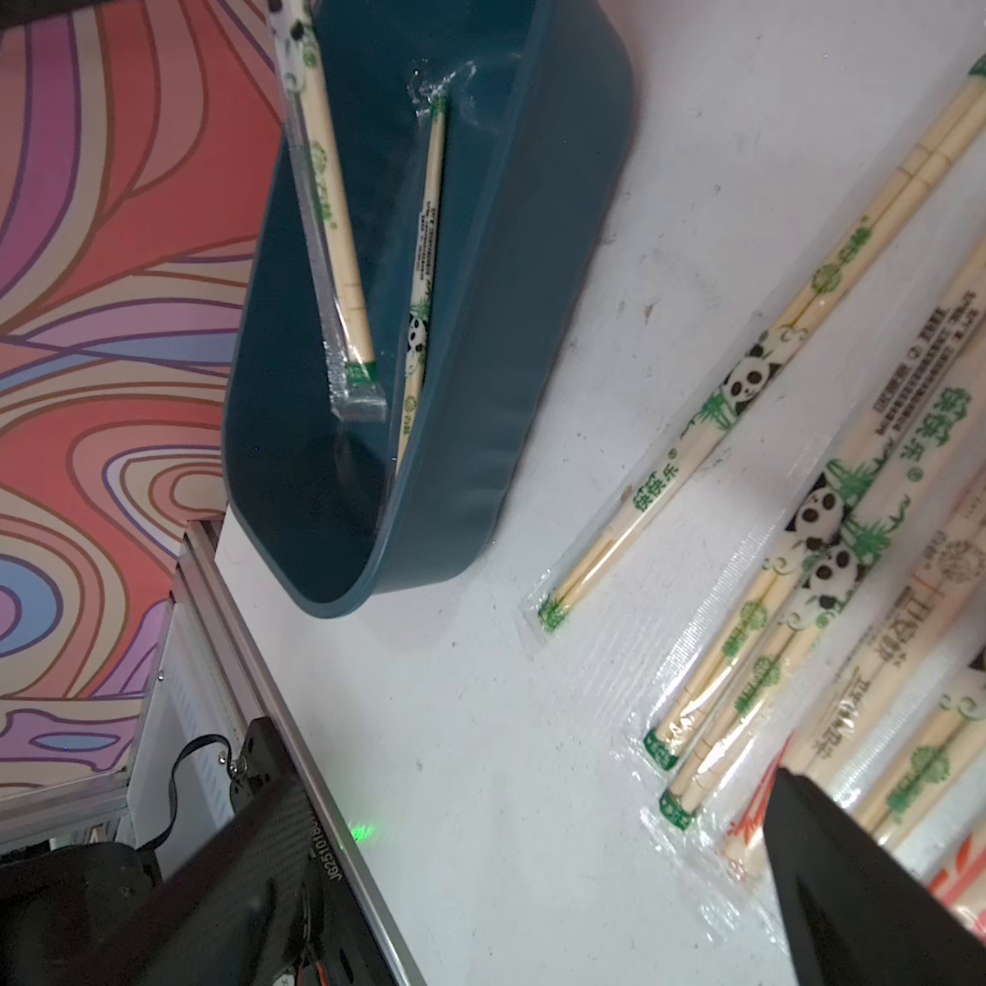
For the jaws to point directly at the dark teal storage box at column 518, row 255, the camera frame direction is up.
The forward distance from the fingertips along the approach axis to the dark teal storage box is 5.3 inches.
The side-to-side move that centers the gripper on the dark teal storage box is 0.4 inches to the left.
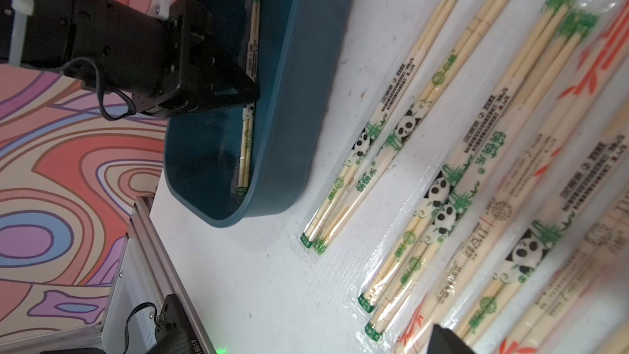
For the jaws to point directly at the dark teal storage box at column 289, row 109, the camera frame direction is up.
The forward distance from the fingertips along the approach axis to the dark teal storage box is 5.7 inches.
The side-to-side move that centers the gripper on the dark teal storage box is 0.7 inches to the left.
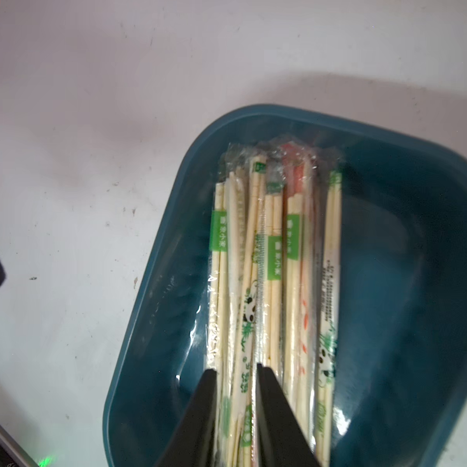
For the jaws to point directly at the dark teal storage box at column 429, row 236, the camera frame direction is up.
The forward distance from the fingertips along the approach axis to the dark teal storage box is 3.3 inches.
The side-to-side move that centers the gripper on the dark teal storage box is 4.6 inches to the right.
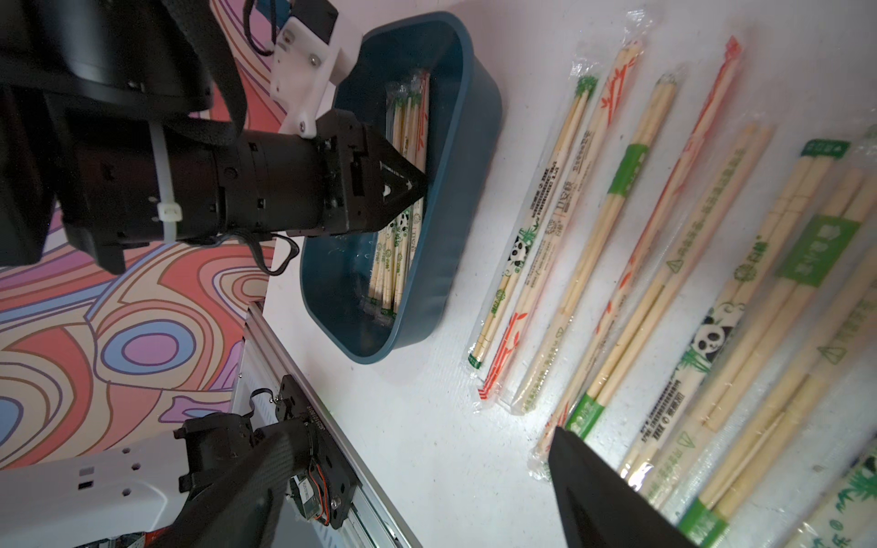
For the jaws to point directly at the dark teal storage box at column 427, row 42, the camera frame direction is up.
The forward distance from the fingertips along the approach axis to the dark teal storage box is 8.6 inches.
